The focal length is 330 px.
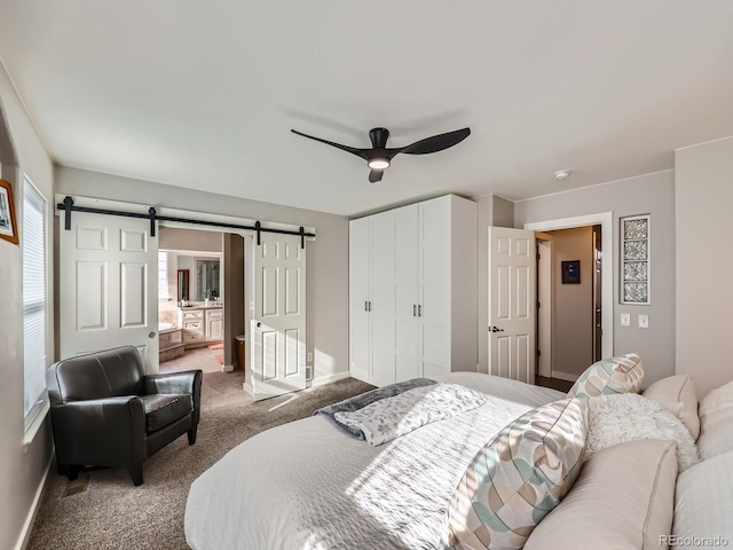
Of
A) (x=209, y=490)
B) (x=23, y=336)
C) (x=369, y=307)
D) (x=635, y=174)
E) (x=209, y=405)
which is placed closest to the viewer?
(x=209, y=490)

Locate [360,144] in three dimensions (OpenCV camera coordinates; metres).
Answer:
(-0.05, -0.96, 2.43)

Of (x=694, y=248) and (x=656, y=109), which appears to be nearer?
(x=656, y=109)

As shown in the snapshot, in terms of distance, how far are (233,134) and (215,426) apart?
2.71 metres

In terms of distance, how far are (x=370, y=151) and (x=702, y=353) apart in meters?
2.72

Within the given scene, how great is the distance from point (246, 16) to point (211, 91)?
616mm

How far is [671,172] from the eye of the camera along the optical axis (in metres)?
2.96

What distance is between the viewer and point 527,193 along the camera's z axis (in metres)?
3.74

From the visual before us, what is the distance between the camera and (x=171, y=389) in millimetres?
2943

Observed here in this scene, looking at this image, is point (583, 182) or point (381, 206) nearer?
point (583, 182)

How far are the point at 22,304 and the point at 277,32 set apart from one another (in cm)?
205

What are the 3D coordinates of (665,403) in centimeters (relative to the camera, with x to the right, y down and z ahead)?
(132, 57, 146)

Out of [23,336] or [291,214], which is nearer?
[23,336]

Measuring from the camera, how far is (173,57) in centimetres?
153

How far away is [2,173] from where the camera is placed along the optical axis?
65.8 inches

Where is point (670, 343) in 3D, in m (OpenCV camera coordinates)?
(2.74, 0.62, 2.98)

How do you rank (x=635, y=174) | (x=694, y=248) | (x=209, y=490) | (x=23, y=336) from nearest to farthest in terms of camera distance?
(x=209, y=490)
(x=23, y=336)
(x=694, y=248)
(x=635, y=174)

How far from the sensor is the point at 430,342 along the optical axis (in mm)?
3811

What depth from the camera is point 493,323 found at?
3676mm

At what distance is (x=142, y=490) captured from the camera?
2.26 meters

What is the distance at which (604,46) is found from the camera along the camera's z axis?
4.73 feet

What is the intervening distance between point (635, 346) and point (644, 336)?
13 cm

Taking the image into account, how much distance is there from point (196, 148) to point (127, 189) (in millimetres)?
1267
